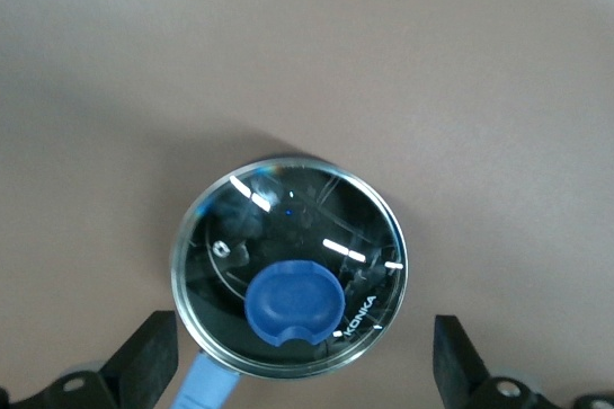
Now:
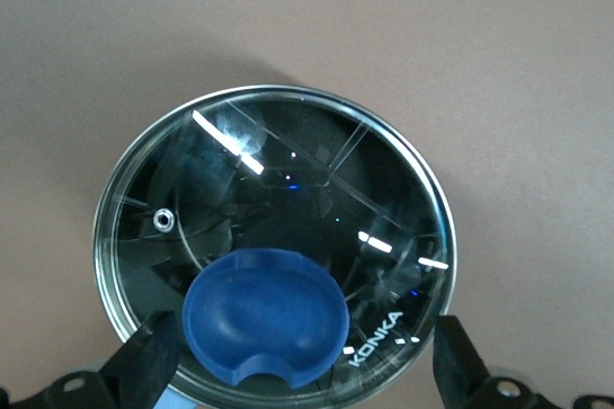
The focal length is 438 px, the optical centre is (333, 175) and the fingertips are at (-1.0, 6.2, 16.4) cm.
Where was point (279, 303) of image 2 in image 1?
[301, 293]
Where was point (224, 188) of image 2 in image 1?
[258, 226]
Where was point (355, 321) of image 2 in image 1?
[347, 303]
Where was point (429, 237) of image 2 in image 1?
[390, 247]
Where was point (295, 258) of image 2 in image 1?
[310, 264]
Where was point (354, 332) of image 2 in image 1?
[347, 309]
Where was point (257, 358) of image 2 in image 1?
[290, 329]
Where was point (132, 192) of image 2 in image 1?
[195, 233]
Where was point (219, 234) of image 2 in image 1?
[249, 256]
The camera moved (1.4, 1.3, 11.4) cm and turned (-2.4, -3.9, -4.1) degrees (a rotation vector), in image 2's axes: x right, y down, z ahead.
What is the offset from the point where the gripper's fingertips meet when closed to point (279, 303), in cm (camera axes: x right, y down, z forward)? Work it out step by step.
In image 1: (301, 293)
Lens distortion: small
With the camera's turn undone = (301, 293) rotated by (2.4, 3.9, 4.1) degrees = (323, 272)
Disparity in x = 323 - 279 = 44 px
Pixels from centre = 323 - 333 = -10 px
Depth = (focal length * move right - pixels from centre * move ahead) / disparity = (438 * 1.4 - (-10) * 11.4) / 44 = (613.2 - (-114)) / 44 = 727.2 / 44 = 16.5 cm
Right of the camera = (x - centre x) * depth / focal length = (279 - 333) * 16.5 / 438 = -2.0 cm
Down from the camera = (y - centre y) * depth / focal length = (303 - 175) * 16.5 / 438 = 4.8 cm
From the fingertips = (right, down, depth) - fingertips = (-2.0, 4.8, 16.5) - (-1.0, 6.2, 16.4) = (-1.0, -1.4, 0.1) cm
Would the fingertips close on that exact spot? maybe
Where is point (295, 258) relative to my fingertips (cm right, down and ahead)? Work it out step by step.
In image 1: (310, 264)
Lens distortion: small
With the camera's turn undone = (310, 264) rotated by (2.4, 3.9, 4.1) degrees = (334, 244)
Disparity in x = 334 - 295 = 39 px
Pixels from centre = 334 - 333 = 1 px
Depth = (focal length * move right - pixels from centre * move ahead) / disparity = (438 * 1.4 - 1 * 11.4) / 39 = (613.2 - 11.4) / 39 = 601.8 / 39 = 15.4 cm
Right of the camera = (x - centre x) * depth / focal length = (295 - 333) * 15.4 / 438 = -1.3 cm
Down from the camera = (y - centre y) * depth / focal length = (258 - 175) * 15.4 / 438 = 2.9 cm
From the fingertips = (right, down, depth) - fingertips = (-1.3, 2.9, 15.4) - (-1.0, 6.2, 16.4) = (-0.3, -3.3, -1.0) cm
Would the fingertips close on that exact spot? no
